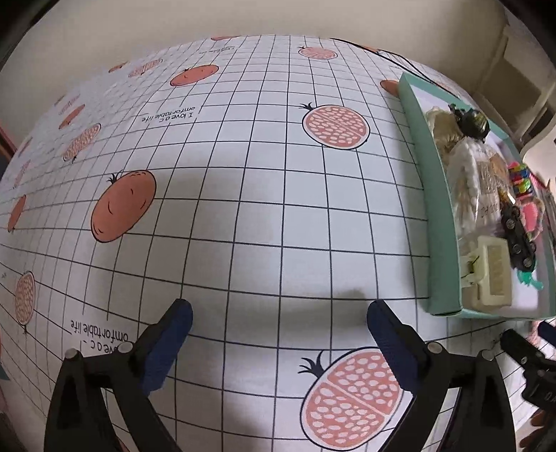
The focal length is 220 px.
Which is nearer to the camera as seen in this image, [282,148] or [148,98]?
[282,148]

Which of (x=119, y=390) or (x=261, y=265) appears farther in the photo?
(x=261, y=265)

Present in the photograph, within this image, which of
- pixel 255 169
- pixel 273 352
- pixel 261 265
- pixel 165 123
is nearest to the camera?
pixel 273 352

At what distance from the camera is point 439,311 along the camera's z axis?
0.099 m

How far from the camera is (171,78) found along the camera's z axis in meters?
0.240

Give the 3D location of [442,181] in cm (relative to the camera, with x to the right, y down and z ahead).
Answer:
(11.7, -3.4, 12.3)

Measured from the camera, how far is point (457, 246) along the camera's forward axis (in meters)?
0.097

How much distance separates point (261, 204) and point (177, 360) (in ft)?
0.367

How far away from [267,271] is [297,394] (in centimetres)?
7.4

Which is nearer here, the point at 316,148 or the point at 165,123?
the point at 316,148

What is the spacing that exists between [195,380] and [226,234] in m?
0.092

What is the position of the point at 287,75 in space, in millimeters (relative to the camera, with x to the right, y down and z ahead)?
(12, -191, 229)

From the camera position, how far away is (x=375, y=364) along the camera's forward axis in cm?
9.9

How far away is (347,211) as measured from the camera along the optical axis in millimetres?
142

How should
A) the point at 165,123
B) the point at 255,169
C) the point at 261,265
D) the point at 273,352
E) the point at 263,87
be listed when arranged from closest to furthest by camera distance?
the point at 273,352, the point at 261,265, the point at 255,169, the point at 165,123, the point at 263,87

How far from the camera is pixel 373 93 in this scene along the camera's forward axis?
218mm

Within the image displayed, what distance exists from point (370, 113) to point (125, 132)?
0.268 m

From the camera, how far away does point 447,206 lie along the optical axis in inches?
4.48

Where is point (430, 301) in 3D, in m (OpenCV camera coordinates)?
(0.101, 0.048, 0.113)

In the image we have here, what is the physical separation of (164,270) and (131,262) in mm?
29

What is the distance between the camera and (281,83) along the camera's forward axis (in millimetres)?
218

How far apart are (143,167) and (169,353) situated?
0.155m

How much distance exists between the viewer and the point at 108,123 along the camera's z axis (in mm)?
203
